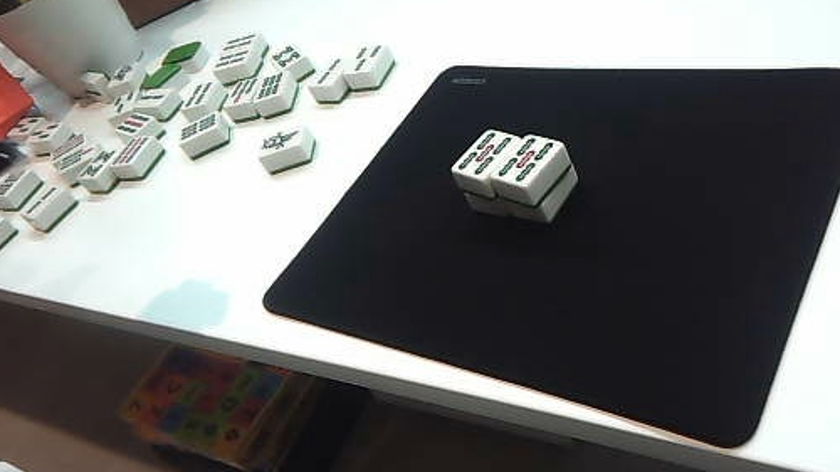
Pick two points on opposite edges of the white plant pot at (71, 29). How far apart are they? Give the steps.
Actual size ≈ 13.1 cm
Opposite edges: (26, 61), (118, 2)
Size in pixels = √((118 - 26)² + (61 - 2)²) = 109 px
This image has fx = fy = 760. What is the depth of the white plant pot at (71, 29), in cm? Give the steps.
Distance from the camera = focal length · actual size / size in pixels = 760 · 13.1 / 109 = 91.3 cm
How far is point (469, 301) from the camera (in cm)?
49.3
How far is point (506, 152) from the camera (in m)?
0.52
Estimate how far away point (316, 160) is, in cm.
68.4
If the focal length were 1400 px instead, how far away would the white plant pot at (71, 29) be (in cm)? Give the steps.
Distance from the camera = focal length · actual size / size in pixels = 1400 · 13.1 / 109 = 168.3 cm
